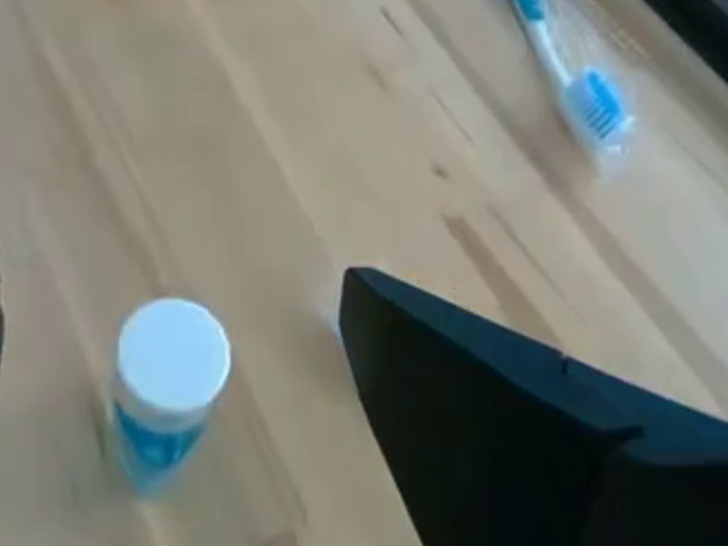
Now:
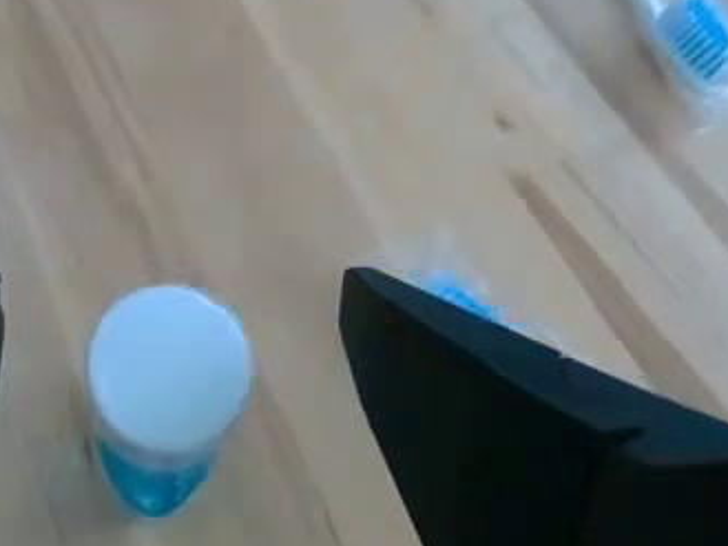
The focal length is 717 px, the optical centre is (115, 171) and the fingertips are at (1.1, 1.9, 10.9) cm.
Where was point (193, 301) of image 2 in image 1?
[191, 310]
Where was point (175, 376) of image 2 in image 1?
[178, 363]
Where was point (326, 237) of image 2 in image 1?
[294, 266]
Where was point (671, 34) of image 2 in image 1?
[576, 102]
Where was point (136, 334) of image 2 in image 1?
[151, 335]
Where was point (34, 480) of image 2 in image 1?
[60, 470]
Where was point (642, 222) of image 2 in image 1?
[552, 256]
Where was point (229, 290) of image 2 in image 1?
[217, 307]
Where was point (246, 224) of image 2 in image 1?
[231, 254]
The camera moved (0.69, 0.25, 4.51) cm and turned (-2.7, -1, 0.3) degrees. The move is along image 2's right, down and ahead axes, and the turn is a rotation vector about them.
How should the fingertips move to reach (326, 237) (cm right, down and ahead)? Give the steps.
Same point in image 1: (294, 266)
Lens distortion: small
Without the rotation = (294, 266) rotated by (2.7, 1, -0.3) degrees = (307, 231)
Parallax in x = 307 - 326 = -19 px
Pixels from centre = 307 - 115 = 192 px
Depth = (focal length · move right - pixels from centre · move ahead) / parallax = (717 · 0.69 - 192 · 4.51) / (-19) = (494.73 - 865.92) / (-19) = -371.19 / (-19) = 19.5 cm
Right of the camera = (x - centre x) · depth / focal length = (326 - 115) · 19.5 / 717 = 5.7 cm
Down from the camera = (y - centre y) · depth / focal length = (237 - 171) · 19.5 / 717 = 1.8 cm
From the fingertips = (right, down, depth) - fingertips = (5.7, 1.8, 19.5) - (1.1, 1.9, 10.9) = (4.6, -0.1, 8.6) cm
Is that point where the fingertips would close? no
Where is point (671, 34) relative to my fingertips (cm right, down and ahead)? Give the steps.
Same point in image 1: (576, 102)
Lens distortion: small
Without the rotation = (576, 102) rotated by (2.7, 1, -0.3) degrees = (596, 64)
Parallax in x = 596 - 671 = -75 px
Pixels from centre = 596 - 115 = 481 px
Depth = (focal length · move right - pixels from centre · move ahead) / parallax = (717 · 0.69 - 481 · 4.51) / (-75) = (494.73 - 2169.31) / (-75) = -1674.58 / (-75) = 22.3 cm
Right of the camera ≈ 17.5 cm
Down from the camera ≈ -4.4 cm
From the fingertips = (right, down, depth) - fingertips = (17.5, -4.4, 22.3) - (1.1, 1.9, 10.9) = (16.4, -6.3, 11.4) cm
Is that point where the fingertips would close? no
